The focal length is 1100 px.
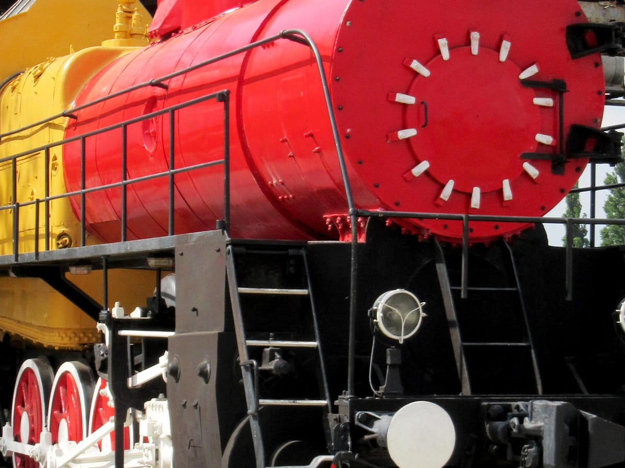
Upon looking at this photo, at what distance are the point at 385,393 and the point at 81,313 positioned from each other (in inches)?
147

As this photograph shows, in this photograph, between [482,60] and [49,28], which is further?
[49,28]

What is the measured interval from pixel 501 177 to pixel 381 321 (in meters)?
1.35

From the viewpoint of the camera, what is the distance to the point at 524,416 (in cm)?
546

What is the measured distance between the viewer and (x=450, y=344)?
19.7 ft

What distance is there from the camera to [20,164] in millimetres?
9551

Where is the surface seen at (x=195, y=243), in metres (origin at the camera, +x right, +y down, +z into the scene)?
(-0.64, 0.05, 6.00)

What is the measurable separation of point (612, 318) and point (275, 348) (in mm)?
2086

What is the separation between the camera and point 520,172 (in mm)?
6332

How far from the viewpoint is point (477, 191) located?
6163 millimetres

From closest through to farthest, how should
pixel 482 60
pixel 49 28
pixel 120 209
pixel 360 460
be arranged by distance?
pixel 360 460 < pixel 482 60 < pixel 120 209 < pixel 49 28

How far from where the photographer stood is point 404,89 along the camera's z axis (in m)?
6.04

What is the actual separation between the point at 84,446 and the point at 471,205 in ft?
10.5

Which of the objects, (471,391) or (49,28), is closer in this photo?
(471,391)

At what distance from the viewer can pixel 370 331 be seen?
585 centimetres

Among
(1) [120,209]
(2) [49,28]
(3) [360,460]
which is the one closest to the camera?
(3) [360,460]

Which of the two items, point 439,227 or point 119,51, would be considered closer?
point 439,227

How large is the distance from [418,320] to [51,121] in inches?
180

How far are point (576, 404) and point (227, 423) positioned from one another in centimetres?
177

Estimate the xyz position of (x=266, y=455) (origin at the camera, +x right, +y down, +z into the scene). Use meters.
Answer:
(-0.22, 1.09, 5.41)

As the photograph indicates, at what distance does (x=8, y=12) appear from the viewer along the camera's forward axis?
11.2 metres

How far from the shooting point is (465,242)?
5679mm

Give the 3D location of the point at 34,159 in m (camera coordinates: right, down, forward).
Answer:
(-2.38, -0.64, 9.27)
